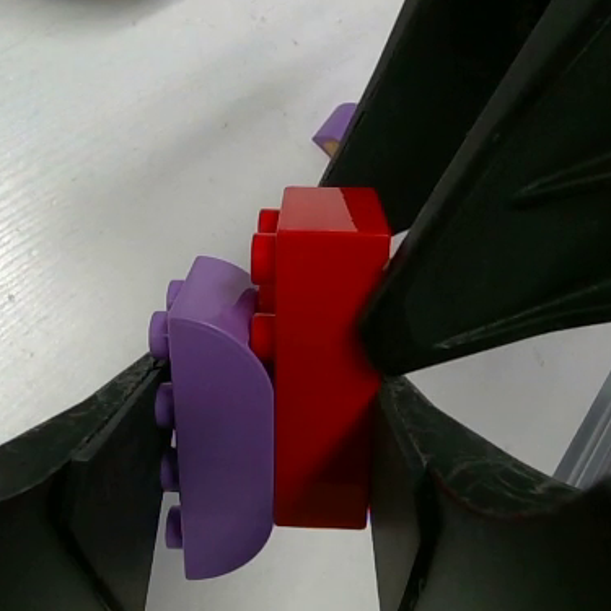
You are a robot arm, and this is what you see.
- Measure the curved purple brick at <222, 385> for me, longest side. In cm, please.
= 6.6
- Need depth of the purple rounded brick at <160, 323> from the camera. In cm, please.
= 12.4
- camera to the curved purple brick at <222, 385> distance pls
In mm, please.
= 118
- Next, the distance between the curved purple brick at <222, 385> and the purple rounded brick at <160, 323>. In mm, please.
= 18
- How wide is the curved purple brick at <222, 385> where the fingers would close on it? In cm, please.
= 1.9
